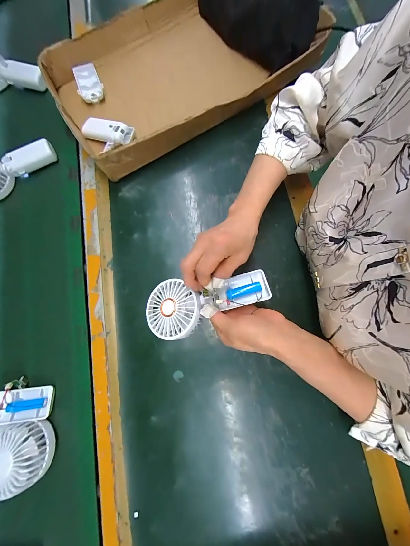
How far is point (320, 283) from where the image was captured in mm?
265

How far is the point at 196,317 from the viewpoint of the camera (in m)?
0.27

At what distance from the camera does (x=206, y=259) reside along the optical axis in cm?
23.3

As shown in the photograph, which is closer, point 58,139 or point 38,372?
point 38,372

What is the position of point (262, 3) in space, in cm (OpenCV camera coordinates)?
(10.9, -51.4, 37.2)

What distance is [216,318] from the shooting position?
0.25m

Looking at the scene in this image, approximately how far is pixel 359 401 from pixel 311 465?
149 mm

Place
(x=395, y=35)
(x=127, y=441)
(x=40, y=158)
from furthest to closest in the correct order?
1. (x=40, y=158)
2. (x=127, y=441)
3. (x=395, y=35)

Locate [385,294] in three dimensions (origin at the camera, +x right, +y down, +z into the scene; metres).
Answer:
(0.178, 0.021, 0.194)

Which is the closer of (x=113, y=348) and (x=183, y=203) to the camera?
(x=113, y=348)

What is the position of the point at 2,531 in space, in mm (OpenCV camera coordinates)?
(-321, 408, 307)

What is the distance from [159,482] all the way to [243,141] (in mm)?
597

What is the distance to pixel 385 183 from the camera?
0.18m

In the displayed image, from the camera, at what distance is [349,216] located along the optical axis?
0.22m

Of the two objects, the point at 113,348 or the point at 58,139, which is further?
the point at 58,139

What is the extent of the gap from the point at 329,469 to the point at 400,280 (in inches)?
11.85

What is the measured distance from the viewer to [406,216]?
18.0 cm

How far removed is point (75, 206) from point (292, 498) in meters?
0.62

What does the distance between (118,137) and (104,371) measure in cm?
41.8

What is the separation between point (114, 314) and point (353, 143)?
394 millimetres

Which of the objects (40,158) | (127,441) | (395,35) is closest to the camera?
(395,35)

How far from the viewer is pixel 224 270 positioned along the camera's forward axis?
255mm

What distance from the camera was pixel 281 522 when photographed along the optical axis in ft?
0.91
